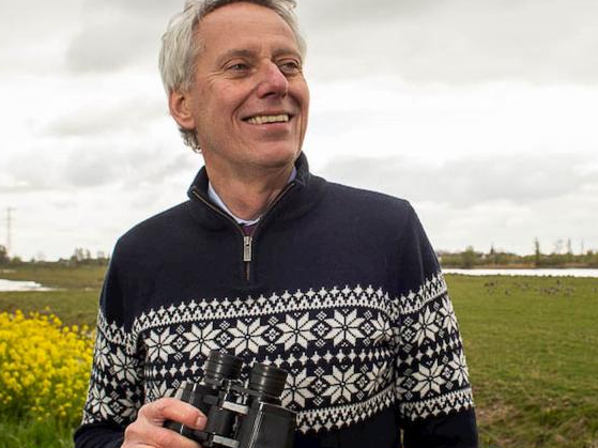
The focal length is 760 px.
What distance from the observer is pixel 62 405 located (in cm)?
825

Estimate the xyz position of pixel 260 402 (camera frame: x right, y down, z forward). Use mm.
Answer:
(-89, 420, 1800)

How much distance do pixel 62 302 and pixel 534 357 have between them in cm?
2624

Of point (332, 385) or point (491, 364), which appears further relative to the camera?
point (491, 364)

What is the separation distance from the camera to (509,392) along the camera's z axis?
12.4m

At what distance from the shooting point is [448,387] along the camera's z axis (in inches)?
81.2

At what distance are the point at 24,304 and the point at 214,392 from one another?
120 ft

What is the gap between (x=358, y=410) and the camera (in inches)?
80.5

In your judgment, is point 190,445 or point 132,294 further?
point 132,294

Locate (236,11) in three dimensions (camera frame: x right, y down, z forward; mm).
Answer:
(-178, -621, 2242)

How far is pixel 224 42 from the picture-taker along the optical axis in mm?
2212

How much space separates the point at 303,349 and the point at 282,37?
89 cm

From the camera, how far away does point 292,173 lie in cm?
231

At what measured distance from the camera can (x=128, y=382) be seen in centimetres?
239

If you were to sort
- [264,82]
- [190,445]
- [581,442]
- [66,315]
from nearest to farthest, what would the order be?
1. [190,445]
2. [264,82]
3. [581,442]
4. [66,315]

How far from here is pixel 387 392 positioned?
2.13 m

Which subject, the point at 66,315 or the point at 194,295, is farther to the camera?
the point at 66,315

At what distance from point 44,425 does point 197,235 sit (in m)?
6.12

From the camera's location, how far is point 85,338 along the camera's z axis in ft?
48.3

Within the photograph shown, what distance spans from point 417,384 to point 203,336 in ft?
1.99

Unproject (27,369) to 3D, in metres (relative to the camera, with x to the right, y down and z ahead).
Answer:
(-3.18, 1.71, 9.28)

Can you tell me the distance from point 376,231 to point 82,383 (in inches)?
281

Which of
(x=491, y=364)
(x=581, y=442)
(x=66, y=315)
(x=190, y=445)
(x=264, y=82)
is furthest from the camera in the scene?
(x=66, y=315)
